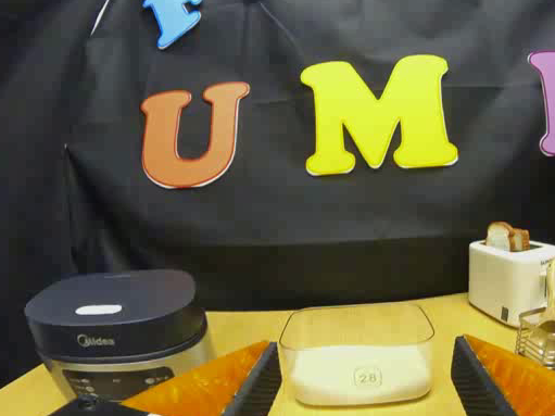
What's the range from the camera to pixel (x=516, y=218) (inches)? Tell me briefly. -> The camera depth at pixel (x=516, y=218) is 24.0 in.
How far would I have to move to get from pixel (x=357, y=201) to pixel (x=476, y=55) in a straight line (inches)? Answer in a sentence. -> The actual distance between pixel (x=357, y=201) and pixel (x=476, y=55) is close to 18.4 in.
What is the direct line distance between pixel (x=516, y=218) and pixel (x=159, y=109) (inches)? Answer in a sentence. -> The direct distance between pixel (x=516, y=218) and pixel (x=159, y=109) works out to 36.1 in.
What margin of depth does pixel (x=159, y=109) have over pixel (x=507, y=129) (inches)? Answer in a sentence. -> In this image, pixel (x=159, y=109) is behind pixel (x=507, y=129) by roughly 9.8 in.
